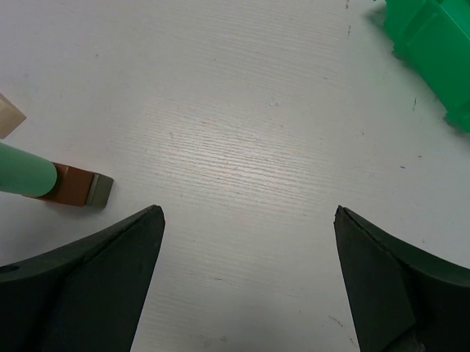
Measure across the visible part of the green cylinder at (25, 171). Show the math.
Real size: about 2.7 cm
Opposite edges: (22, 194), (29, 153)
Apparent size = sqrt((29 - 22)^2 + (194 - 153)^2) = 42 px
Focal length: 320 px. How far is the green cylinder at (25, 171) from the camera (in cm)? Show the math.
Depth = focal length * real size / apparent size = 320 * 2.7 / 42 = 20.6 cm
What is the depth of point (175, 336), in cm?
28.2
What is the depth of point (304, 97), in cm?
32.4
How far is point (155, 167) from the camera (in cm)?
30.5
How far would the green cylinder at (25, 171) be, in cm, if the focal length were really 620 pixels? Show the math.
Depth = focal length * real size / apparent size = 620 * 2.7 / 42 = 39.9 cm
